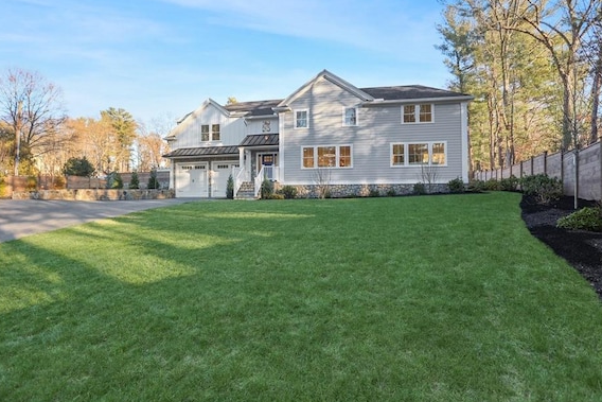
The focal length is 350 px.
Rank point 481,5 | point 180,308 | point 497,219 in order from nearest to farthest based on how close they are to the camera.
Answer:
point 180,308, point 497,219, point 481,5

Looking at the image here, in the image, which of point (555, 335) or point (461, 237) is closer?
point (555, 335)

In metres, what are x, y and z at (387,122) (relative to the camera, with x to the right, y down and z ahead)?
(4.42, -4.03, 17.80)

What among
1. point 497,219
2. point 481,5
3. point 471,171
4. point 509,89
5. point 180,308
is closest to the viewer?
point 180,308

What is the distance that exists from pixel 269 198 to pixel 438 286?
13784 mm

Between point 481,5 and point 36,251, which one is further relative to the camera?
point 481,5

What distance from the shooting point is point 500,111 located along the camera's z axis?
2393 centimetres

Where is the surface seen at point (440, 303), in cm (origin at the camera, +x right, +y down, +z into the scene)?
(136, 100, 345)

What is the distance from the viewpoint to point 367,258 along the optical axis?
4942 mm

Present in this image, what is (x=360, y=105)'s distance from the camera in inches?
704

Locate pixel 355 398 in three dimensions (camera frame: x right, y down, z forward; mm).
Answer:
(342, 1240, 2227)

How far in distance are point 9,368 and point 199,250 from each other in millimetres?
3188

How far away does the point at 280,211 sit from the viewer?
10.4 m

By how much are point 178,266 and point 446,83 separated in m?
29.7

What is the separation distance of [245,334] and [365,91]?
18.4 meters

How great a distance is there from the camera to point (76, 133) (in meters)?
35.8

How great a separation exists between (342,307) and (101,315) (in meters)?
2.49

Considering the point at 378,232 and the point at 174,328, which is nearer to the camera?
the point at 174,328

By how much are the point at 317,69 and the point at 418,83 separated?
20.1ft

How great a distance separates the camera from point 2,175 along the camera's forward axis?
2114 cm

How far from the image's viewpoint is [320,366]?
2.56m

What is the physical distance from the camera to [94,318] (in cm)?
352

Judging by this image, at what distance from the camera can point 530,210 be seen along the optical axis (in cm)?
835
